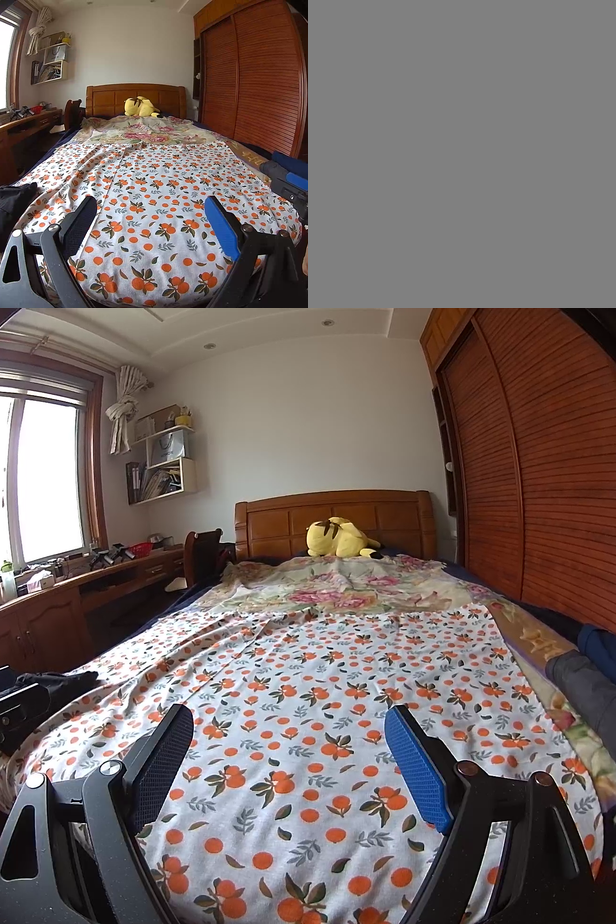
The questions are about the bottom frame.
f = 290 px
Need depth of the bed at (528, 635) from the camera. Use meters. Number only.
0.590
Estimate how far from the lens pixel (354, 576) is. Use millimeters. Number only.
1513
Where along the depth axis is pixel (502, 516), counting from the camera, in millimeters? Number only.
1068
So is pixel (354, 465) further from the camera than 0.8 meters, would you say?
Yes.
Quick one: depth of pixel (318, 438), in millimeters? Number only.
1869
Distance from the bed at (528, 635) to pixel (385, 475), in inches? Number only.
66.6
